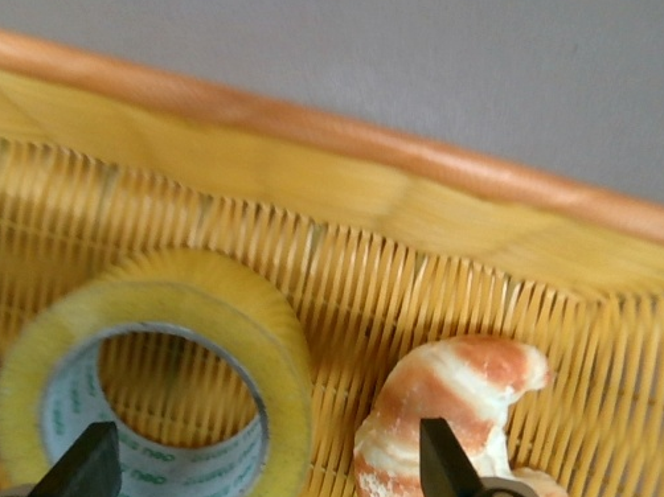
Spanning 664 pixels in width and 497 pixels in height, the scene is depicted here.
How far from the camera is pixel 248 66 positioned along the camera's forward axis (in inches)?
7.79

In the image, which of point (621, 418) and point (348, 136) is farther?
point (621, 418)

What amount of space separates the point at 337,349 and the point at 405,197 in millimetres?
86

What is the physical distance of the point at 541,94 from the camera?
0.205 meters

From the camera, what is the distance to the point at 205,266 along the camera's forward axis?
7.14 inches

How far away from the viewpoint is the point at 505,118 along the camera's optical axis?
8.14 inches

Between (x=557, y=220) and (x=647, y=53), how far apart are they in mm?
106

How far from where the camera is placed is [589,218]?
0.471 ft

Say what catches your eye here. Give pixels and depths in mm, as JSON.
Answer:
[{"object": "tape", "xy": [163, 390], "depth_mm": 222}]

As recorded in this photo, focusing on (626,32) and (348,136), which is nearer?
(348,136)

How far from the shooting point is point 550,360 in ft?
0.724

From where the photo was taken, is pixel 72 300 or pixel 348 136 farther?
pixel 72 300

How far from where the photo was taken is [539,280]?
8.20 inches

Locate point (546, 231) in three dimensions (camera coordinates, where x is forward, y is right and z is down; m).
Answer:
(0.158, 0.065, -0.005)

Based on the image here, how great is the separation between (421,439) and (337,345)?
0.250 ft

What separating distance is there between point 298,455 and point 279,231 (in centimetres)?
8.4

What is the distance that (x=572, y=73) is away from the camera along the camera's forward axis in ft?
0.670

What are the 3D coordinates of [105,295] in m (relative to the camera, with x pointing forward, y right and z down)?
(0.161, -0.073, 0.015)
